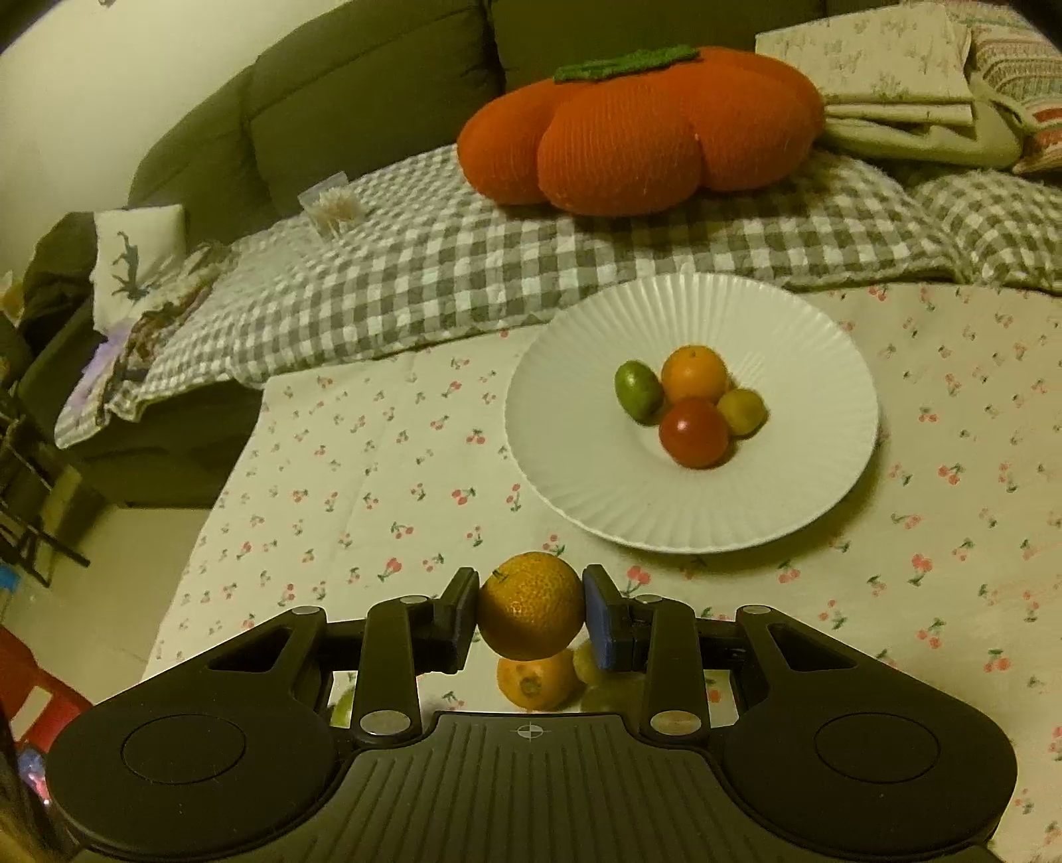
Would it be a mistake to say the red fruit at (695, 435) is bigger than the white plate at (603, 469)? -> yes
If the red fruit at (695, 435) were used as a stand-in for the size of the white plate at (603, 469), would that overestimate or underestimate the size of the white plate at (603, 469)? -> underestimate
Which way should the wrist camera pan, right or left, to push the red fruit at (695, 435) out of the image soonest? -> left
If the left half of the photo were blacked out, could you still see the red fruit at (695, 435)? -> yes
